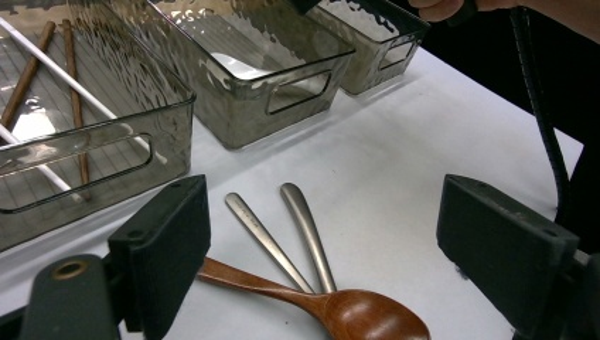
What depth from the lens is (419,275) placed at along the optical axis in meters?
0.25

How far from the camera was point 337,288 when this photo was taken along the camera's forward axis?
224 millimetres

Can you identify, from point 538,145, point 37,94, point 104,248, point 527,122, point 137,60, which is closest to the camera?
point 104,248

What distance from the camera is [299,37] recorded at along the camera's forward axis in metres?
0.36

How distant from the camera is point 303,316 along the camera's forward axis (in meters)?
0.20

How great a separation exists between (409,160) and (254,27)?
266 mm

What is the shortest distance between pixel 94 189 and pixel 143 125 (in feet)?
0.18

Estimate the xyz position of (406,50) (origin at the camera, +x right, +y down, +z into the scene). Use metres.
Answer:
(0.150, -0.168, 0.428)

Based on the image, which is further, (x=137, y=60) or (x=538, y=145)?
(x=538, y=145)

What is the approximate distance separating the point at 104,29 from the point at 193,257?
286mm

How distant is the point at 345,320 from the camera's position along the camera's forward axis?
18.8cm

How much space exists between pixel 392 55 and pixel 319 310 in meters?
0.34

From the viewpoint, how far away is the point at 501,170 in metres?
0.38

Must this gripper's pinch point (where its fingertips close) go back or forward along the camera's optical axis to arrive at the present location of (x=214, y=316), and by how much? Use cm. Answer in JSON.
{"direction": "forward", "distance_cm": 7.7}

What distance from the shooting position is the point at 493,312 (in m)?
0.24

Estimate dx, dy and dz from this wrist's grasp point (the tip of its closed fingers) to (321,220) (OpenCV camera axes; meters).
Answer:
(0.009, 0.035, 0.147)

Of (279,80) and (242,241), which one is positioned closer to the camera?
(242,241)

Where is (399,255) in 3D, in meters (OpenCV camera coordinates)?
(0.084, 0.071, 0.257)

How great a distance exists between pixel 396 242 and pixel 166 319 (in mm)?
228

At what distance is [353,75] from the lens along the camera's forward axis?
1.265ft

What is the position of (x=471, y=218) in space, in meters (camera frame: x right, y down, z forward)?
(0.046, 0.013, 0.082)

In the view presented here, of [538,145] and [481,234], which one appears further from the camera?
[538,145]

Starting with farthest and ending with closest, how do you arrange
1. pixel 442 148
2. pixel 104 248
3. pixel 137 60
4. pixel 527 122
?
pixel 527 122
pixel 442 148
pixel 137 60
pixel 104 248

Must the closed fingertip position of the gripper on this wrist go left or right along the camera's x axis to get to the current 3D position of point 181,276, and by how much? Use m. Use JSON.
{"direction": "left", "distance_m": 0.040}

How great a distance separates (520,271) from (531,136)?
19.74 inches

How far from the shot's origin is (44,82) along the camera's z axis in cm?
27.6

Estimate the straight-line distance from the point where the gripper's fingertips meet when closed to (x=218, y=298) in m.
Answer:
0.13
